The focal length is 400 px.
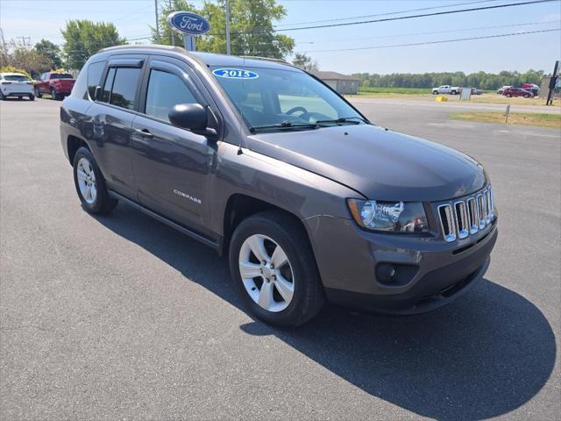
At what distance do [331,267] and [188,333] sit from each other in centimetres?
114

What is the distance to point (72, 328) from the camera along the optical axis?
9.12 feet

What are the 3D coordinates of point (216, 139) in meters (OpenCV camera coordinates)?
(-0.49, -0.54, 3.04)

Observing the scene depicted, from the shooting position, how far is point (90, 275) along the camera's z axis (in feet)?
11.6

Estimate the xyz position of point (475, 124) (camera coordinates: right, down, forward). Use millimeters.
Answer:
(9060, -3970, 18609)

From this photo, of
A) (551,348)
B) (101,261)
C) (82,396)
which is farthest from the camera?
(101,261)

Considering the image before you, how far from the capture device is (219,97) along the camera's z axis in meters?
3.09

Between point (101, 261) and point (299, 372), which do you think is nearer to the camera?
point (299, 372)

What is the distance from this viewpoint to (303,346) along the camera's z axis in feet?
8.83

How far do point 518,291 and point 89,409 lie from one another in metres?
3.39

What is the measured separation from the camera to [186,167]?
10.7ft

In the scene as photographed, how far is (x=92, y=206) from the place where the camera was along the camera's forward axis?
4.96m

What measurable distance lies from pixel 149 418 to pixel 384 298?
142 cm

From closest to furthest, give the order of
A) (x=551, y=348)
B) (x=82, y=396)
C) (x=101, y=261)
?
1. (x=82, y=396)
2. (x=551, y=348)
3. (x=101, y=261)

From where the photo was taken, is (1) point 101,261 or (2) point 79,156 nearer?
(1) point 101,261

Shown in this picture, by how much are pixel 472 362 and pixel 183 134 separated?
8.78 ft

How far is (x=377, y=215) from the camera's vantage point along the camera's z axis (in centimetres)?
229

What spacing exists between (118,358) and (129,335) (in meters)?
0.24

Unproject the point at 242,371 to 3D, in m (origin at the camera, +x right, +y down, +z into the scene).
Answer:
(-0.23, 0.98, 2.44)

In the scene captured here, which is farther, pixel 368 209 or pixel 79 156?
pixel 79 156

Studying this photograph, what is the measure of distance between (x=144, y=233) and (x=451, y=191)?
3.36 m

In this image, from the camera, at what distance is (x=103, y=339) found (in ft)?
8.77

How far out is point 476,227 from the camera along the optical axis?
2582 millimetres
